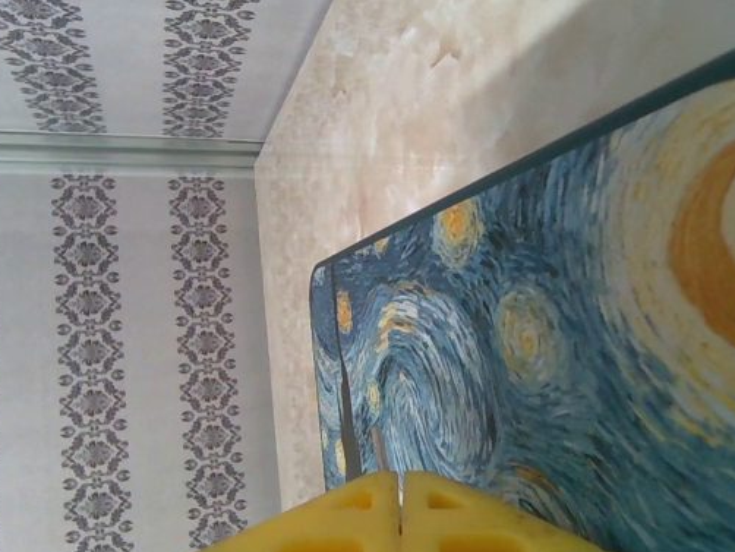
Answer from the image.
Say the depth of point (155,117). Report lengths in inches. Roughly 26.7 in.
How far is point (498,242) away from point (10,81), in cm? Roughly 62.5 cm.
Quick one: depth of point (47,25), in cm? Roughly 48.6 cm.
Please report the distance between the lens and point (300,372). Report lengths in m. Roughly 0.554 m.
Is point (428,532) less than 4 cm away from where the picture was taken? No.
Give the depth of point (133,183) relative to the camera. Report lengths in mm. Roughly 748 mm.
